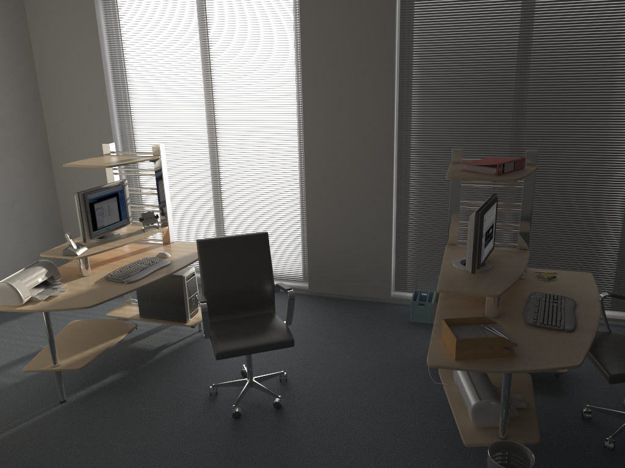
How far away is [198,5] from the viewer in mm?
4814

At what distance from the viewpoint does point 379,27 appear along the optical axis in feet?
14.3

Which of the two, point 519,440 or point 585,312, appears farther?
point 585,312

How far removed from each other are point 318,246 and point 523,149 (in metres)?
1.96

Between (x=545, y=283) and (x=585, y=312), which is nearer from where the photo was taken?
(x=585, y=312)

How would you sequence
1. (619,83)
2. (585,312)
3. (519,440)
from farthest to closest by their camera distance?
(619,83) > (585,312) > (519,440)

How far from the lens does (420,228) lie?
4.83 metres

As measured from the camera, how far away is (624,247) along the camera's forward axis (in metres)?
4.38

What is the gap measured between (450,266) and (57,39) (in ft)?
14.3

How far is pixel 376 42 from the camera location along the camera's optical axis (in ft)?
14.5

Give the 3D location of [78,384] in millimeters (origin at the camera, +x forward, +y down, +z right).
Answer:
(3862, 1078, -1670)

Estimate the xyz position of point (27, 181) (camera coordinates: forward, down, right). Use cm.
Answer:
(541, -52, -285)

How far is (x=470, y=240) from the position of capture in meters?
3.15

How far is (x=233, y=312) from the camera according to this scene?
3691mm

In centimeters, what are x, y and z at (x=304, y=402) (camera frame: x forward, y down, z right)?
(359, 112, -5)

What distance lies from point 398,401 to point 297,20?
10.6 ft

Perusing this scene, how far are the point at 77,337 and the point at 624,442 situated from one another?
3640mm

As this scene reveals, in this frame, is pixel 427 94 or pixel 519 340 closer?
pixel 519 340

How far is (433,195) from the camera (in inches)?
185

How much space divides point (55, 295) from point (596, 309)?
336cm

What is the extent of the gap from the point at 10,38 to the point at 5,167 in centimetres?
122

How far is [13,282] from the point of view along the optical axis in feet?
11.2

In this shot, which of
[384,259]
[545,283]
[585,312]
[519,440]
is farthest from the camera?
[384,259]
